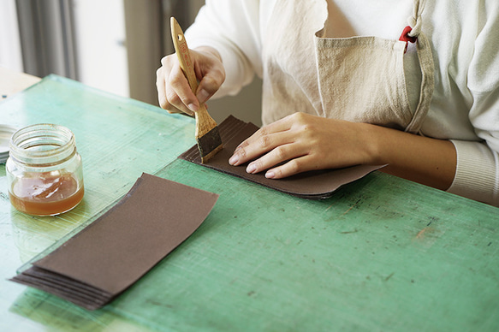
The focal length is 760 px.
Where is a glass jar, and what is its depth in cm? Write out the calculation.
Pixel: (44, 170)
Endpoints: (40, 124), (48, 215)
Span in the image = √((48 - 40)² + (215 - 124)²) = 91 px
Real span ≈ 8.8 cm
Distance = focal length × real span / span in the image = 760 × 8.8 / 91 = 73.5 cm
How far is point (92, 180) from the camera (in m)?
0.802
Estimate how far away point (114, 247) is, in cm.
69.8
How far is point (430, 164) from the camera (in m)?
0.873
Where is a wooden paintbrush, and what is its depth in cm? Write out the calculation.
Pixel: (201, 116)
Endpoints: (172, 17), (211, 156)
Span in the image = √((211 - 172)² + (156 - 17)²) = 144 px
Real span ≈ 15.6 cm
Distance = focal length × real span / span in the image = 760 × 15.6 / 144 = 82.3 cm
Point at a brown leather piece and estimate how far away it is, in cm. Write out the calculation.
Pixel: (121, 242)
Endpoints: (44, 290), (204, 191)
Span in the image = √((204 - 44)² + (290 - 191)²) = 188 px
Real span ≈ 17.3 cm
Distance = focal length × real span / span in the image = 760 × 17.3 / 188 = 69.9 cm
